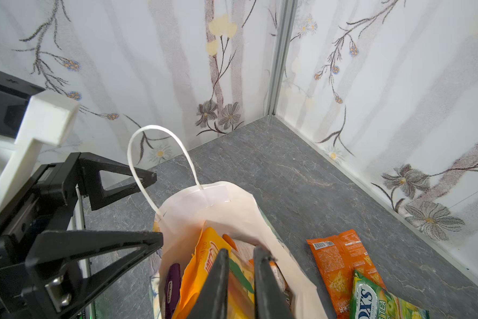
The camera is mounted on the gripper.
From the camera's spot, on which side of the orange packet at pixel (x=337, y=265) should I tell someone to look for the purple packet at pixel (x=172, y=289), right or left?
Left.
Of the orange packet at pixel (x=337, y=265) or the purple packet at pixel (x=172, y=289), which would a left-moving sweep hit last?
The purple packet.
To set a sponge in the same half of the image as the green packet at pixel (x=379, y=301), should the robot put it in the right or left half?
Right.
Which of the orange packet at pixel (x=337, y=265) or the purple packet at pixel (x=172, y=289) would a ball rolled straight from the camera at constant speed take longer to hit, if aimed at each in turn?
The orange packet.
